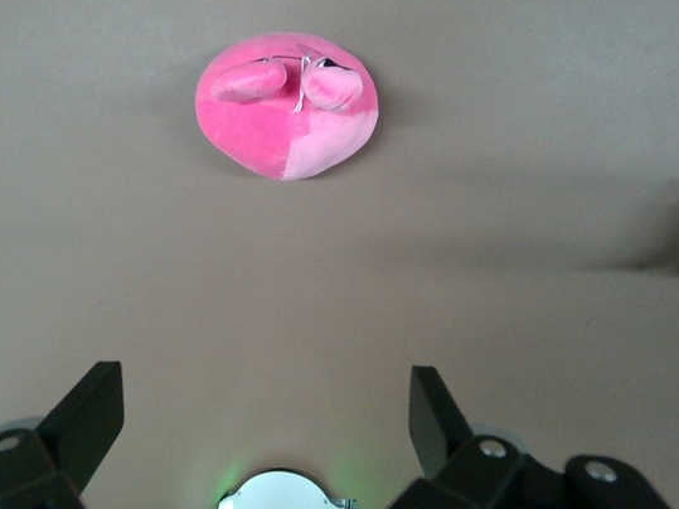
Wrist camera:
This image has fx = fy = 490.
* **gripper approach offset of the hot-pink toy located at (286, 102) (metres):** 0.269
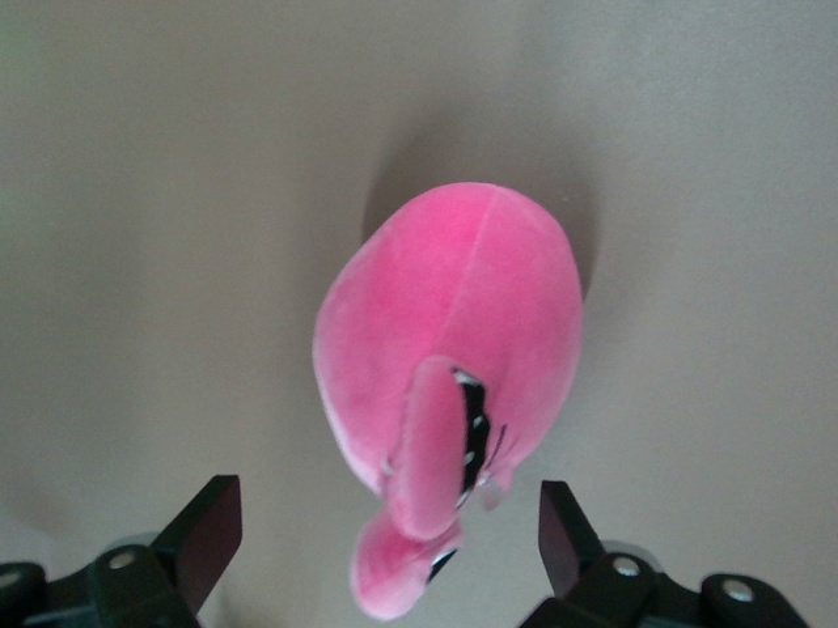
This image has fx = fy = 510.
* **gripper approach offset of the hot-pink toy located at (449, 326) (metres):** 0.040
